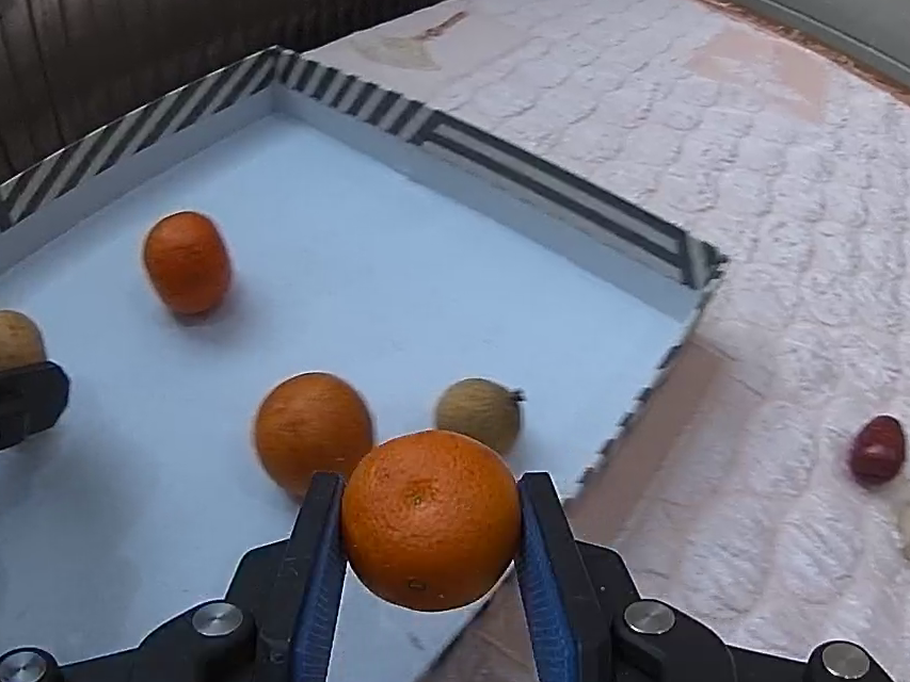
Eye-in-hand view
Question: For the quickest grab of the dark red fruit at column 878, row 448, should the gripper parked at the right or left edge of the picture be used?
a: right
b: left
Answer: a

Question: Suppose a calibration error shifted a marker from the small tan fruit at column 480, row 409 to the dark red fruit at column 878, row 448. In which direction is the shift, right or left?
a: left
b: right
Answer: b

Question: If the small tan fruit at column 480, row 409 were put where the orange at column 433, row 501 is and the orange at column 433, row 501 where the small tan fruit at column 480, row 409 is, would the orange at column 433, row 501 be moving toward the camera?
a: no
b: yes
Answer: a

